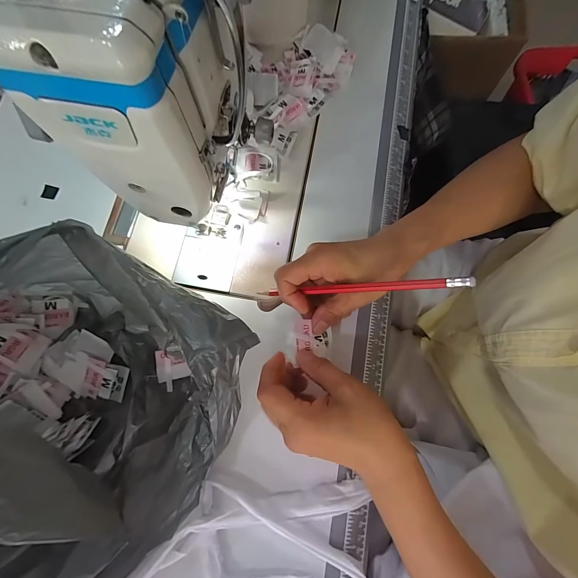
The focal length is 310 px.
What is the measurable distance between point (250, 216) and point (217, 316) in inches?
6.41

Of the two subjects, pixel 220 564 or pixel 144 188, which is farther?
pixel 220 564

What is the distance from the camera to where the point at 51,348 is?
29.5 centimetres

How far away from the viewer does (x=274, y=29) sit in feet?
1.230

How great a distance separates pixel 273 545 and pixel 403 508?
125 mm

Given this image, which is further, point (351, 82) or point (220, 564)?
point (351, 82)

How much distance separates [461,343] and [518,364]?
0.453ft

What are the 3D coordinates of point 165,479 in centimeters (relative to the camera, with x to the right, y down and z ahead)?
(-10.5, 16.2, 26.0)

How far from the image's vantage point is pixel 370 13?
46.1 cm

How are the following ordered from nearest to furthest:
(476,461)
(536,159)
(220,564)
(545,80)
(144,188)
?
(144,188)
(220,564)
(536,159)
(476,461)
(545,80)

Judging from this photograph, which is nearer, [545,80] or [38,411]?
[38,411]

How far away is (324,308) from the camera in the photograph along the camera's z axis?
0.891 feet

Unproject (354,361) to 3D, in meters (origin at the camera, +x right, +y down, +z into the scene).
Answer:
(0.065, 0.071, 0.301)

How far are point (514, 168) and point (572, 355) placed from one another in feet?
0.620

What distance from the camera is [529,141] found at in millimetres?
298

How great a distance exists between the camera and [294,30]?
0.382 m

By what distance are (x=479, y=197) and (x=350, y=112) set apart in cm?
18.5

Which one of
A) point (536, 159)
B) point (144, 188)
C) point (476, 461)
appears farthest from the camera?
point (476, 461)

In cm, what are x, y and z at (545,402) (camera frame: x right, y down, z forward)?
(19.3, 8.6, 23.1)

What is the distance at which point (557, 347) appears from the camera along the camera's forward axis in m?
0.233

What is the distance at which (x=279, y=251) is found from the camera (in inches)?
13.18

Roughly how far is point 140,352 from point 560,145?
1.337 feet

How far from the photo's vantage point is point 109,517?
15.1 centimetres
